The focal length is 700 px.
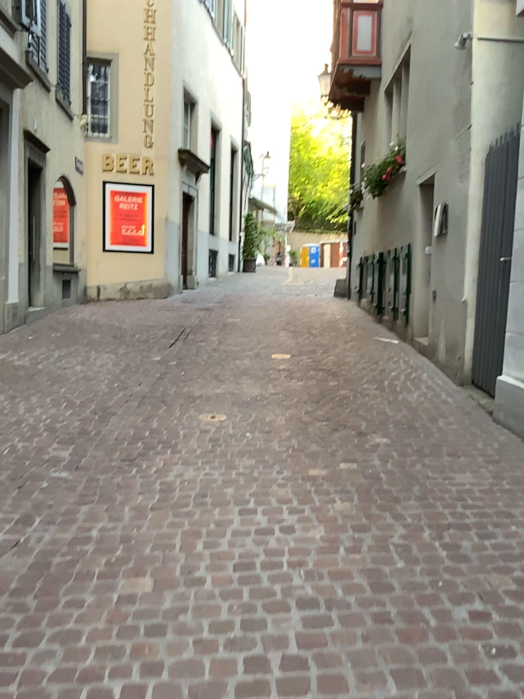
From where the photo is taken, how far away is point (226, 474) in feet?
12.6

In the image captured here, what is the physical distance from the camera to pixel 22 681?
6.83 ft

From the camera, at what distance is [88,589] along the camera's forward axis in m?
2.60

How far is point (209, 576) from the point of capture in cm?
267

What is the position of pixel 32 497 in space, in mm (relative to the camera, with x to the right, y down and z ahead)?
(-1138, 734, 3496)

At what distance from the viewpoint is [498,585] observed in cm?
255

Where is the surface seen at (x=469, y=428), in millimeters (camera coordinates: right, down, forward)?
(1419, 539, 4730)

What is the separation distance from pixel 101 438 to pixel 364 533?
2.08 meters

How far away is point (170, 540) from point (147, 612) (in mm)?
586

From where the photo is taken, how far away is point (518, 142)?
4.66 m

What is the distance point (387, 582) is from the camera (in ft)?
8.47

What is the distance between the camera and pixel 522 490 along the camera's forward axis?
3.51 metres

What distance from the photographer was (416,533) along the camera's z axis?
3.01m

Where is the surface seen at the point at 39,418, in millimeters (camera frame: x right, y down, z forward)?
(-1536, 475, 4849)

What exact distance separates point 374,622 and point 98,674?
89cm

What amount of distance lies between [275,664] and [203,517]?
1.20 meters
